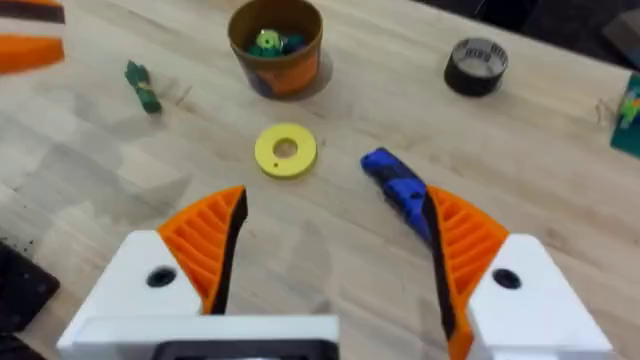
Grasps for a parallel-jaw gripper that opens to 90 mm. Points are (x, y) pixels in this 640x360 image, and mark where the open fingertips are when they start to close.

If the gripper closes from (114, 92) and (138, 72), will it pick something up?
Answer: No

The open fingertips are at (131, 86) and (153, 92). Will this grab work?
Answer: No

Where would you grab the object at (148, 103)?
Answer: [[130, 95], [157, 84]]

